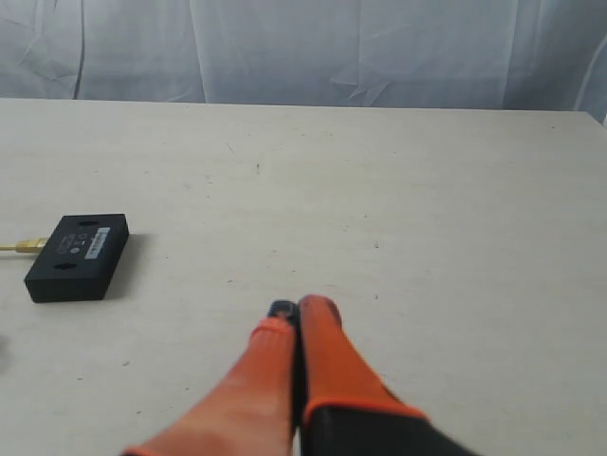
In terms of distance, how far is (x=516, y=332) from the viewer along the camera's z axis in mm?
336

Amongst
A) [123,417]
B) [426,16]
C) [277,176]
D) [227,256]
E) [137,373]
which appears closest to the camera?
[123,417]

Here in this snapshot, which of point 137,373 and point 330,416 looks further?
point 137,373

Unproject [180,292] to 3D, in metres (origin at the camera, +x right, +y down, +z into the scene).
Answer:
(-0.095, 0.066, 0.367)

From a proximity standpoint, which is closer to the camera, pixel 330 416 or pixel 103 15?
pixel 330 416

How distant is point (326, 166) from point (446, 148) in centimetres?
15.2

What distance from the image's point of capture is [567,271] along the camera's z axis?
0.39 metres

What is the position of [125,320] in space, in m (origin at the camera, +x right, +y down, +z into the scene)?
(-0.129, 0.082, 0.343)

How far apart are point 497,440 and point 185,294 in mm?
232

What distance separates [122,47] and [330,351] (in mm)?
732

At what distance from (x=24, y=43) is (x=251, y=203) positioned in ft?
1.68

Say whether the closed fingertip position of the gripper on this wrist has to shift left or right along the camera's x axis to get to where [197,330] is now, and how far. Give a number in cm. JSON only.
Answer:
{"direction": "left", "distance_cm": 7.4}

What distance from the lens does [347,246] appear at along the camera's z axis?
0.41 meters

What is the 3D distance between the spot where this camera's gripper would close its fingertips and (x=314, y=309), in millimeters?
13

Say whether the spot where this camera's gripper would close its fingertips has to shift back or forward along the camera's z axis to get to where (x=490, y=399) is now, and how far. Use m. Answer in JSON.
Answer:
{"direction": "forward", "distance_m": 0.173}

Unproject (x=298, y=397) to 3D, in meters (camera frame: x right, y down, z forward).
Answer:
(-0.001, 0.040, 0.099)

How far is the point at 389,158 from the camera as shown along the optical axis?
548mm

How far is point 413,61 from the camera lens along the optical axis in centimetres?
70.2

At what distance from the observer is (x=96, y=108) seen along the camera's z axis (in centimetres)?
65.9

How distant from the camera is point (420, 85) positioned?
28.50 inches

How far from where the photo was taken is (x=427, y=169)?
52.5cm

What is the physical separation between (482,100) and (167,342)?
610 mm

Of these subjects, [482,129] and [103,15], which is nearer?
[482,129]

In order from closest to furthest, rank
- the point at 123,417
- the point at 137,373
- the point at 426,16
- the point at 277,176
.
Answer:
the point at 123,417 → the point at 137,373 → the point at 277,176 → the point at 426,16

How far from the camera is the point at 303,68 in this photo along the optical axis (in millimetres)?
716

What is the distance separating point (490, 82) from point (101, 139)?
0.56 meters

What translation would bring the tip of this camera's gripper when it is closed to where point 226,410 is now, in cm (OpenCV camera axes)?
(-1.1, -0.2, -5.1)
